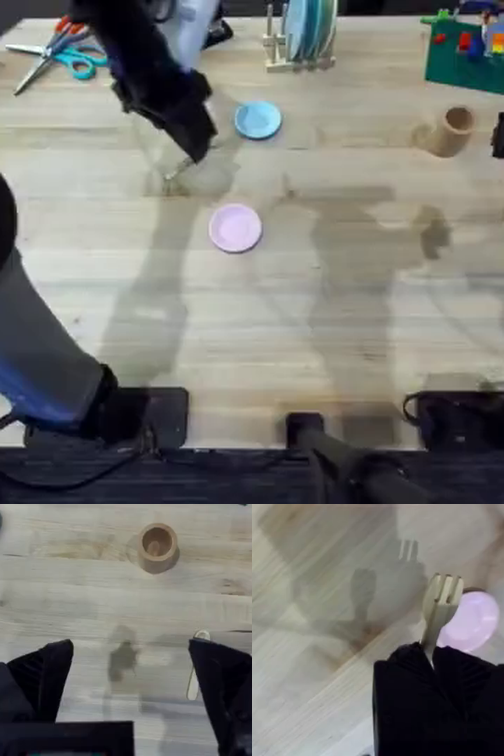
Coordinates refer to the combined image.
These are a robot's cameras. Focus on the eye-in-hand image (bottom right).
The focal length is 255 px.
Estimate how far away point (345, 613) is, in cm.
26.9
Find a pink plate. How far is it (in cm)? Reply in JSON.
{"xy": [471, 622], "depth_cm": 30.3}
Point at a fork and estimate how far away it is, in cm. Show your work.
Position in the image: (438, 609)
Opposite edges: (422, 605), (453, 615)
Size in pixels = √((453 - 422)² + (615 - 605)²) = 33 px
Real size ≈ 2.4 cm
Distance from the camera = focal length × real size / size in pixels = 255 × 2.4 / 33 = 18.5 cm
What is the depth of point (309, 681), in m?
0.301
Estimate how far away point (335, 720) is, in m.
0.340
